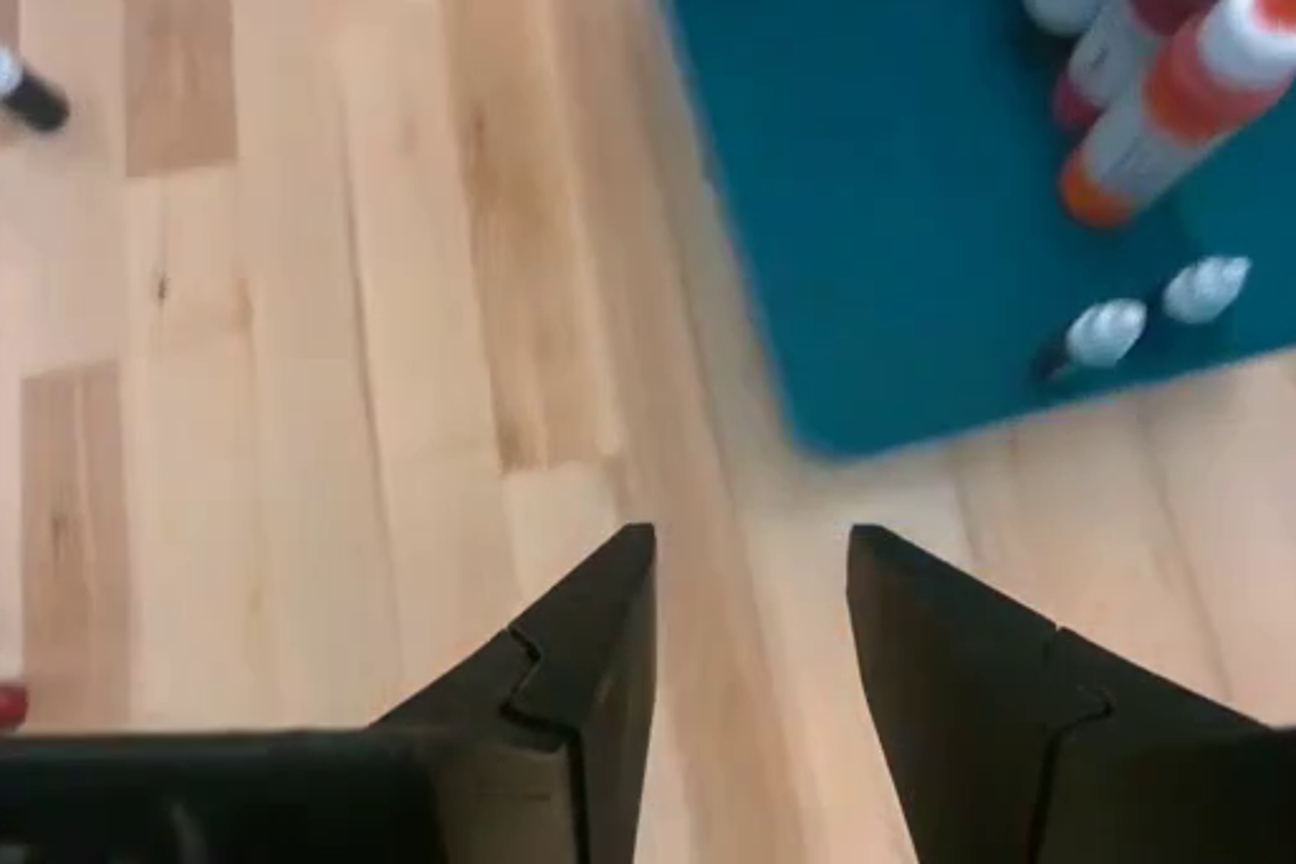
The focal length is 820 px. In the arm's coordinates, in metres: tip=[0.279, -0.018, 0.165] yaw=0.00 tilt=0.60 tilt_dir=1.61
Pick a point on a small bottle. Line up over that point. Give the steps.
Small bottle: at (1218, 79)
Going straight down, the gripper lands at: (722, 592)
Offset right in the image ≈ 0.140 m
Offset up in the image ≈ 0.137 m
Image right, in the arm's axes = (cos(yaw), sin(yaw)) = (cos(0.00), sin(0.00)) = (1.000, 0.000)
Image up, in the arm's axes = (-sin(yaw), cos(yaw)) = (0.000, 1.000)
Move = offset right * image right + offset up * image up = 0.140 * (1.000, 0.000) + 0.137 * (0.000, 1.000) = (0.140, 0.137) m
Goal = tip + move = (0.279, -0.018) + (0.140, 0.137) = (0.419, 0.119) m
Length of the move = sqrt(0.140^2 + 0.137^2) = 0.196 m
Lined up before the move (within 0.02 m)? 0.196 >= 0.02, so no
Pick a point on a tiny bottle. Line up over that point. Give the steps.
Tiny bottle: at (1203, 291)
Going straight down, the gripper lands at: (722, 592)
Offset right in the image ≈ 0.153 m
Offset up in the image ≈ 0.091 m
Image right, in the arm's axes = (cos(yaw), sin(yaw)) = (cos(0.00), sin(0.00)) = (1.000, 0.000)
Image up, in the arm's axes = (-sin(yaw), cos(yaw)) = (0.000, 1.000)
Move = offset right * image right + offset up * image up = 0.153 * (1.000, 0.000) + 0.091 * (0.000, 1.000) = (0.153, 0.091) m
Goal = tip + move = (0.279, -0.018) + (0.153, 0.091) = (0.432, 0.073) m
Length of the move = sqrt(0.153^2 + 0.091^2) = 0.178 m
Lined up before the move (within 0.02 m)? 0.178 >= 0.02, so no
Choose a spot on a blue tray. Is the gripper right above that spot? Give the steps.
Blue tray: at (870, 66)
Going straight down, the gripper lands at: (722, 592)
Offset right in the image ≈ 0.062 m
Offset up in the image ≈ 0.204 m
Image right, in the arm's axes = (cos(yaw), sin(yaw)) = (cos(0.00), sin(0.00)) = (1.000, 0.000)
Image up, in the arm's axes = (-sin(yaw), cos(yaw)) = (0.000, 1.000)
Move = offset right * image right + offset up * image up = 0.062 * (1.000, 0.000) + 0.204 * (0.000, 1.000) = (0.062, 0.204) m
Goal = tip + move = (0.279, -0.018) + (0.062, 0.204) = (0.341, 0.186) m
Length of the move = sqrt(0.062^2 + 0.204^2) = 0.213 m
Lined up (within 0.02 m)? 0.213 >= 0.02, so no
